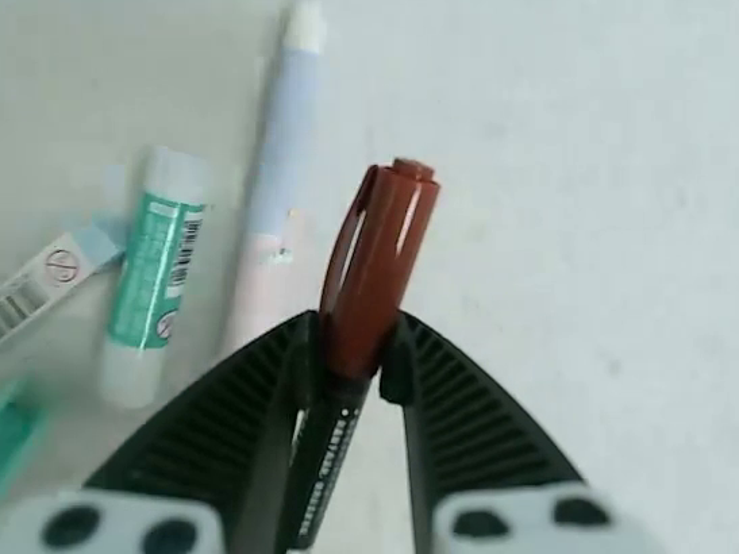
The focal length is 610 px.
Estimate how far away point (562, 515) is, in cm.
7.5
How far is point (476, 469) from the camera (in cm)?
8.8
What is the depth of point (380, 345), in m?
0.13
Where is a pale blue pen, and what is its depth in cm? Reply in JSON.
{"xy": [274, 176], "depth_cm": 20.4}
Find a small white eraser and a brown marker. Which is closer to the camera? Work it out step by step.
Small white eraser: pixel (45, 285), depth ≈ 20.4 cm
Brown marker: pixel (376, 245), depth ≈ 12.5 cm
Compare the depths: 12.5 < 20.4
Closer: brown marker
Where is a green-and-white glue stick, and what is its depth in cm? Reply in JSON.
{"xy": [153, 272], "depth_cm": 19.1}
